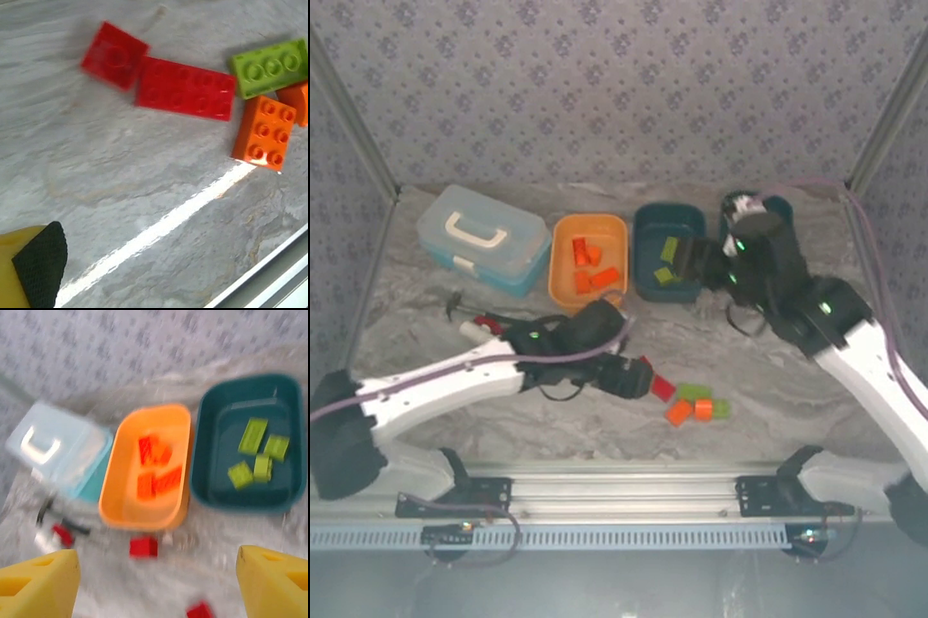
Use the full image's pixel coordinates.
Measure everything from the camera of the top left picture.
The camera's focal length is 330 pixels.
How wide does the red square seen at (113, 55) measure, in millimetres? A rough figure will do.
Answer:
About 30 millimeters across.
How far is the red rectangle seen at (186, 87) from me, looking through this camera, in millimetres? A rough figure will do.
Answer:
It's about 212 millimeters away.
